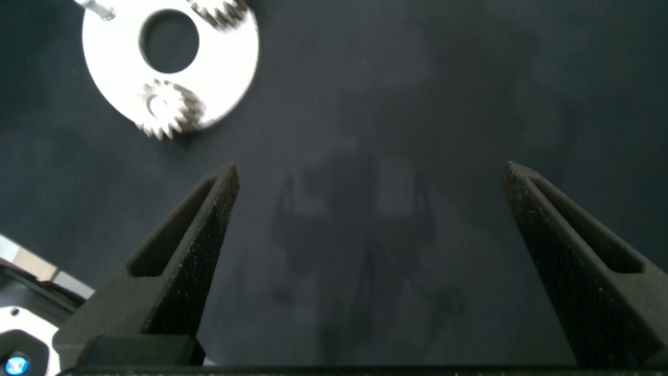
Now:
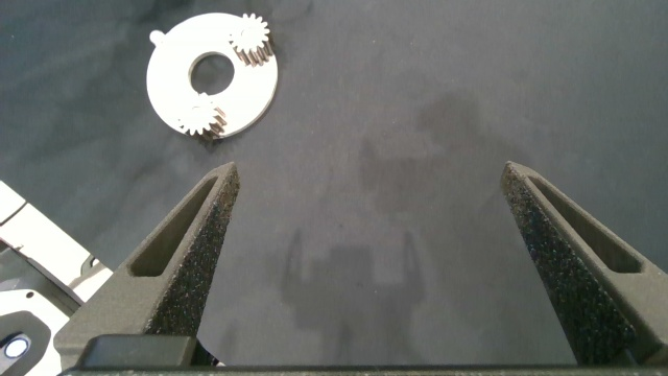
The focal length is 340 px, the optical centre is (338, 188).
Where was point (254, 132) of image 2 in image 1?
[237, 119]
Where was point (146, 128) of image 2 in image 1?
[100, 122]
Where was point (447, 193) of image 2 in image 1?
[481, 184]
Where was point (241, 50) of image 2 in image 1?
[203, 9]
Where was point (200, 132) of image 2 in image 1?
[166, 129]
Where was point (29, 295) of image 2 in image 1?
[14, 312]
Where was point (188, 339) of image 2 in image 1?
on the gripper
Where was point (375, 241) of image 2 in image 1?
[395, 245]
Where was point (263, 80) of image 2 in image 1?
[240, 49]
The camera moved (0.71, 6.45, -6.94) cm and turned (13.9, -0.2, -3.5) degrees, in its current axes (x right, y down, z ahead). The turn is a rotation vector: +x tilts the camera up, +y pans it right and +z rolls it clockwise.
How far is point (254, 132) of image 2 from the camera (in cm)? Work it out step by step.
In image 1: (237, 119)
Lens distortion: small
With the camera's turn undone = (237, 119) rotated by (-13.9, 0.2, 3.5) degrees = (242, 197)
Disparity in y = 197 - 132 = 65 px
Pixels from centre = 197 - 188 = 9 px
Depth = (focal length · move down - pixels from centre · move ahead) / disparity = (340 · 6.45 - 9 · (-6.94)) / 65 = (2193 - (-62.46)) / 65 = 2255.46 / 65 = 34.7 cm
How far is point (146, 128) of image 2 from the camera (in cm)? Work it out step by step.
In image 1: (100, 122)
Lens distortion: small
With the camera's turn undone = (100, 122) rotated by (-13.9, 0.2, 3.5) degrees = (109, 191)
Disparity in y = 191 - 128 = 63 px
Pixels from centre = 191 - 188 = 3 px
Depth = (focal length · move down - pixels from centre · move ahead) / disparity = (340 · 6.45 - 3 · (-6.94)) / 63 = (2193 - (-20.82)) / 63 = 2213.82 / 63 = 35.1 cm
